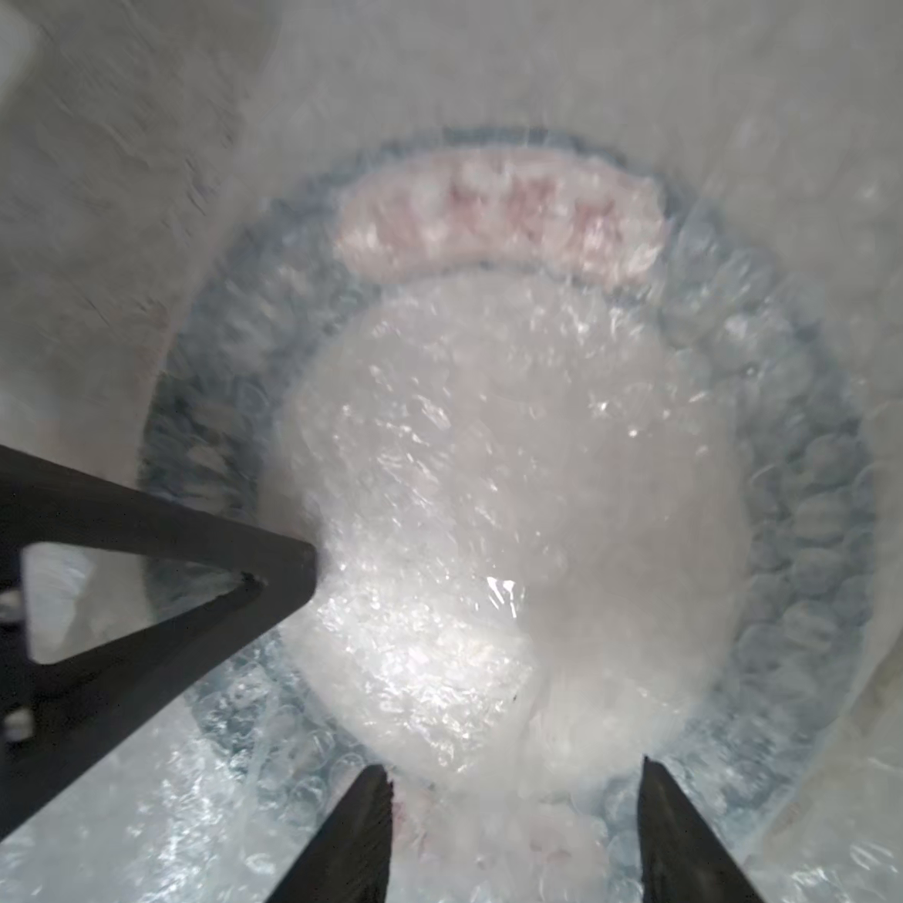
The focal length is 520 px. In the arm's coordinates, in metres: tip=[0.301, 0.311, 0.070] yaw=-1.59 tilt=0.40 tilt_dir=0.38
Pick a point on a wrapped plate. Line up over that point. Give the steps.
Wrapped plate: at (511, 480)
Where the gripper would land: (545, 656)
Gap right in the picture ≈ -0.009 m
Gap up in the picture ≈ 0.046 m
Picture right, in the arm's axes = (cos(yaw), sin(yaw)) = (cos(-1.59), sin(-1.59)) = (-0.019, -1.000)
Picture up, in the arm's axes = (-sin(yaw), cos(yaw)) = (1.000, -0.019)
Move = gap right · picture right + gap up · picture up = -0.009 · (-0.019, -1.000) + 0.046 · (1.000, -0.019) = (0.046, 0.008) m
New position = tip + move = (0.301, 0.311) + (0.046, 0.008) = (0.347, 0.319) m
Distance to move = √(0.046² + 0.008²) = 0.047 m
Already lined up (within 0.02 m)? 0.047 ≥ 0.02, so no
